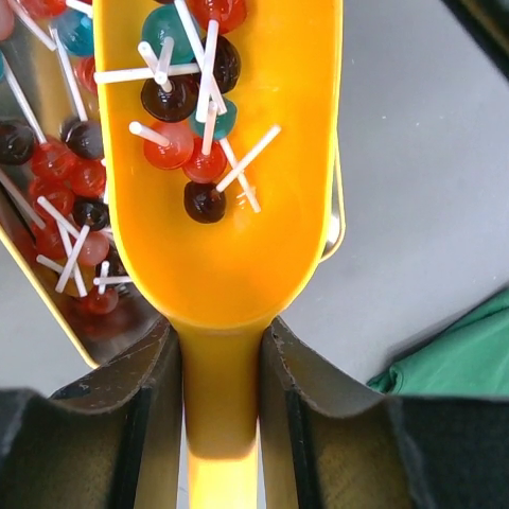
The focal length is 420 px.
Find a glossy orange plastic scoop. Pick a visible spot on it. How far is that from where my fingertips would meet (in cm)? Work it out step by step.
Where the fingertips would meet: at (222, 314), depth ≈ 14.9 cm
Glossy orange plastic scoop: at (220, 278), depth ≈ 12.2 cm
Ahead = object depth - fingertip depth = 12.2 - 14.9 = -2.7 cm
Right of the fingertips ≈ 0.0 cm
Down from the fingertips ≈ -1.4 cm
Distance = sqrt(ahead^2 + right^2 + down^2) = sqrt((-2.7)^2 + 0.0^2 + (-1.4)^2) = 3.0 cm
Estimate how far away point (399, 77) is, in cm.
21.7
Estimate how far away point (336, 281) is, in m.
0.27
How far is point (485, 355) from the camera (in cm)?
36.9
